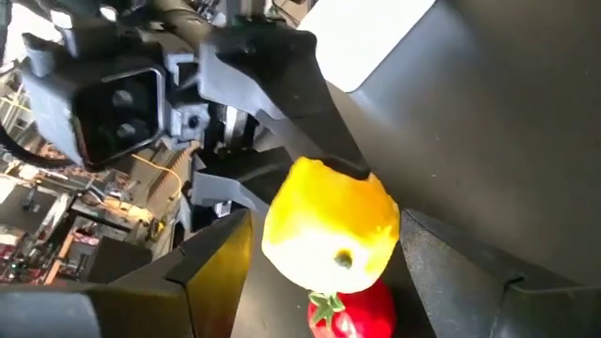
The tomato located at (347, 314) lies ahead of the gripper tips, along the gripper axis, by 2.7 inches.
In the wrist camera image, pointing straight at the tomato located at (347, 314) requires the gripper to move down.
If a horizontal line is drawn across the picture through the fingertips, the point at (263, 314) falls below it.
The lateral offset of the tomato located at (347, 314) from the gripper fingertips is 0.8 inches to the right.
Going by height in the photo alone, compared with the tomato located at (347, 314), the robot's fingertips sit higher.
